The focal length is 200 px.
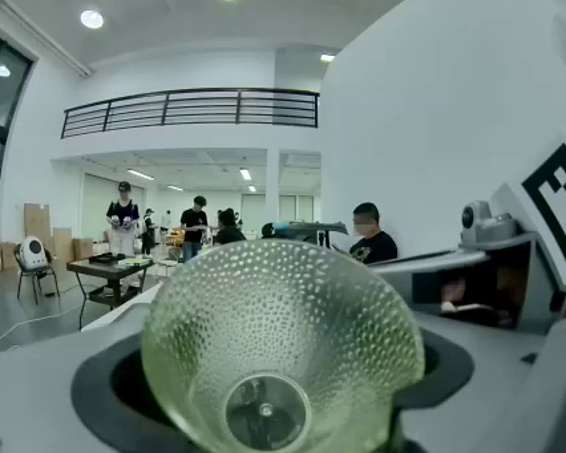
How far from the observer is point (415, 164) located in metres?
1.13

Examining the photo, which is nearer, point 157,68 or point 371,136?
point 371,136

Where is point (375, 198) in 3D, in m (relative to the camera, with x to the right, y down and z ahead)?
(0.790, -0.232, 1.627)

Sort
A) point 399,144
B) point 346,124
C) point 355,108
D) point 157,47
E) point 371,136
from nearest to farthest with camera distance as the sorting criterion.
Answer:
point 399,144 < point 371,136 < point 355,108 < point 346,124 < point 157,47

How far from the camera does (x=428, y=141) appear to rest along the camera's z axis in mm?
997

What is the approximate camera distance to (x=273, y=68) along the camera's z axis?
137.44 inches

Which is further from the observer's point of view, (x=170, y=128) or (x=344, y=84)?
(x=170, y=128)

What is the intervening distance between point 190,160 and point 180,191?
7.597ft

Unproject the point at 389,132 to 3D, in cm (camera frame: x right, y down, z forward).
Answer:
(84.3, -73.0, 137.6)

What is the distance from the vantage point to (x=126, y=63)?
125.59 inches

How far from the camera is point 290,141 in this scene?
327.8 centimetres

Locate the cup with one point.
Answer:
[278,354]

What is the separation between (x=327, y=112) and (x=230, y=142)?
1.72 m

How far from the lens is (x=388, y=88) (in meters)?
1.32

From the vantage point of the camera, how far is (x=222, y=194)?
6377mm

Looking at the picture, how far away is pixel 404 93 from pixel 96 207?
24.213 ft

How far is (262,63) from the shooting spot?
3.47 meters

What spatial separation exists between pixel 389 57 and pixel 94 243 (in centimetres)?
751.1
